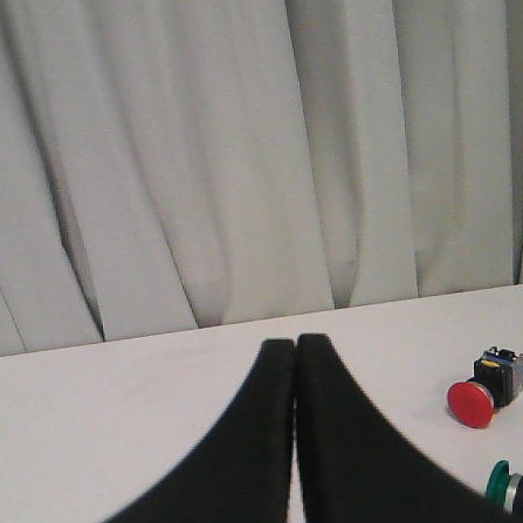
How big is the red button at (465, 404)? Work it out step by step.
True span ≈ 3.6 cm
Opposite edges: (448, 404), (493, 404)
Apparent span = 493 - 448 = 45 px
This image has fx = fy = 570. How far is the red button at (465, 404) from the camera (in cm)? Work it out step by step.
Depth = focal length * true span / apparent span = 570 * 3.6 / 45 = 45.6 cm
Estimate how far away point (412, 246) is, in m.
0.662
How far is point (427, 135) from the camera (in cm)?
62.3
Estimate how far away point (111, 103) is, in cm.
58.1
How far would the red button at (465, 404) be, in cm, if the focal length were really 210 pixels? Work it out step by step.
Depth = focal length * true span / apparent span = 210 * 3.6 / 45 = 16.8 cm
